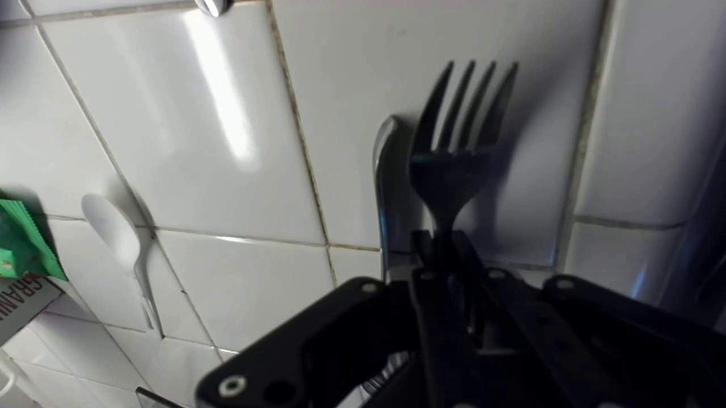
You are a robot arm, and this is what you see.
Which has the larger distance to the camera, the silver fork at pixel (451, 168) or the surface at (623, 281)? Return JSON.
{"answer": "surface at (623, 281)"}

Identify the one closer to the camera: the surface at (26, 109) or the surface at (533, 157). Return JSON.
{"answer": "surface at (533, 157)"}

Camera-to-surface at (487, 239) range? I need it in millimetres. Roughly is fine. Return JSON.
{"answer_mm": 168}

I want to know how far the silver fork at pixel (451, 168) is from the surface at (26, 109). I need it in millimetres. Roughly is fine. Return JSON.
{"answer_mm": 214}

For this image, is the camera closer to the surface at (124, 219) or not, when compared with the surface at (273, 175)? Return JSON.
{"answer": false}

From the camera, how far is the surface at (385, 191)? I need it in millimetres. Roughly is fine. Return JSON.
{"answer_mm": 169}

